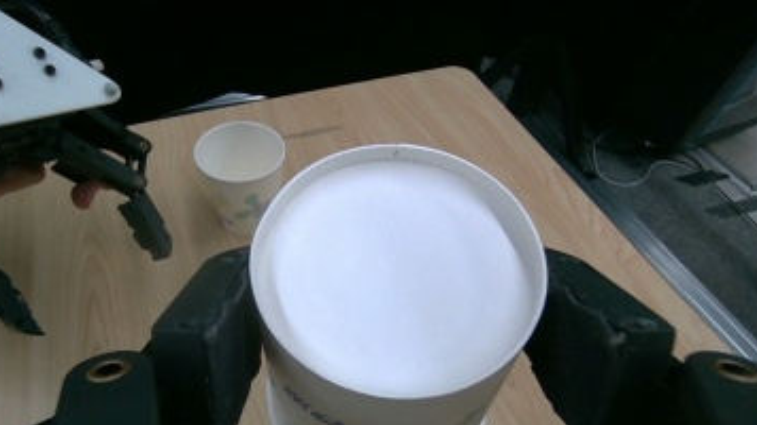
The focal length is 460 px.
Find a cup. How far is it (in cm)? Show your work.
Position in the image: (239, 149)
Opposite edges: (239, 122), (239, 234)
Apparent size = 234 - 122 = 112 px
Actual size: about 9.6 cm
Depth = focal length * actual size / apparent size = 460 * 9.6 / 112 = 39.4 cm
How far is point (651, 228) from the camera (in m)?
1.309
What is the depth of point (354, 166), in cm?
10.1
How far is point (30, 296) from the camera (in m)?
0.371
